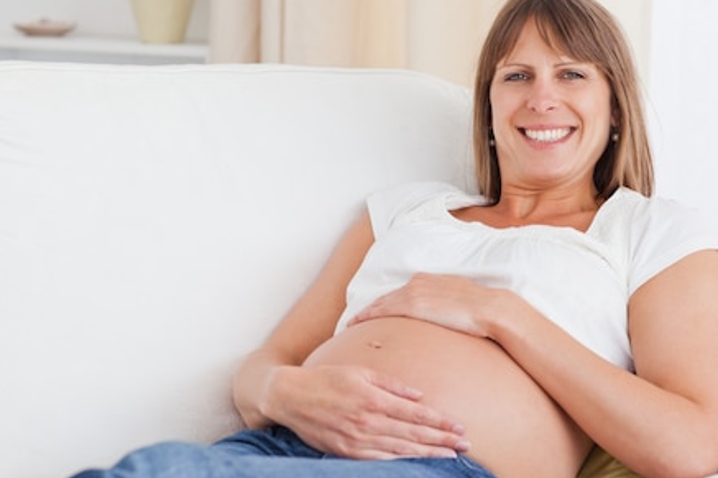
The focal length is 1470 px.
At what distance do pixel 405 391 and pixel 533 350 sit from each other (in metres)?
0.15

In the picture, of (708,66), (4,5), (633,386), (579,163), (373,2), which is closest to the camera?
(633,386)

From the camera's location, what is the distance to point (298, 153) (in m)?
1.94

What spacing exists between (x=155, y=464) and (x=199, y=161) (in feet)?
2.17

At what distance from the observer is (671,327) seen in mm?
1613

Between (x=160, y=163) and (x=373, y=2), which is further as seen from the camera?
(x=373, y=2)

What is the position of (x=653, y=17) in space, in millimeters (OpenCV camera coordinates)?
(496, -374, 2478)

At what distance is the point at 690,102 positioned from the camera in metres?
2.43

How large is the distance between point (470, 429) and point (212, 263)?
0.42 meters

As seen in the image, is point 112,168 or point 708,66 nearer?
point 112,168

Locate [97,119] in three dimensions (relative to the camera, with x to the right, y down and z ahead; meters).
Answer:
(-0.32, -0.15, 1.79)

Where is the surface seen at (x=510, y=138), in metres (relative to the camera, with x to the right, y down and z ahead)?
(0.20, -0.13, 1.91)

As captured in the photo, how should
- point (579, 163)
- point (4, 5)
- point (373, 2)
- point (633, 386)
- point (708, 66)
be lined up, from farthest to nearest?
1. point (4, 5)
2. point (373, 2)
3. point (708, 66)
4. point (579, 163)
5. point (633, 386)

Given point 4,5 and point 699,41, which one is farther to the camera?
point 4,5

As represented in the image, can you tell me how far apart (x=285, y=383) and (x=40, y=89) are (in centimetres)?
48

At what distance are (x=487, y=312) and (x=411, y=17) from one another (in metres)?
1.26

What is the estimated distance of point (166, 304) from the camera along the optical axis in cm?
176

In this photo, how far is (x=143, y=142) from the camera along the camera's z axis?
181cm

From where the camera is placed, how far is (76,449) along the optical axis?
169cm

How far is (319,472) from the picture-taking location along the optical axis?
1.38 metres

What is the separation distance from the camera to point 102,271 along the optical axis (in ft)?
5.66

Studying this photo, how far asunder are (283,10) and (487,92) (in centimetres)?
124

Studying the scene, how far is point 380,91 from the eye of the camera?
209cm
